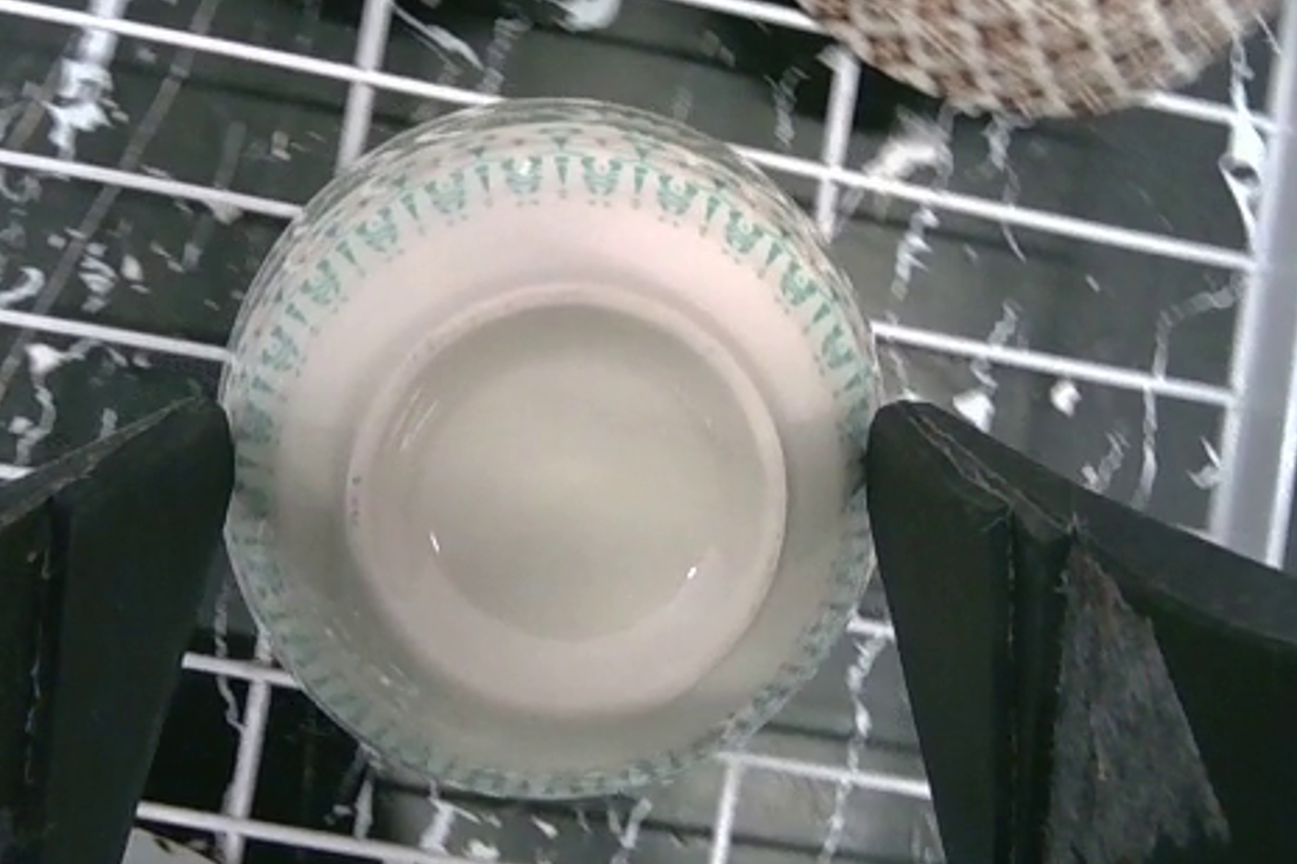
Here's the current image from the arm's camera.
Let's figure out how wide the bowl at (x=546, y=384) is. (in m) 0.078
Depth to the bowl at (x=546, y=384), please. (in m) 0.131
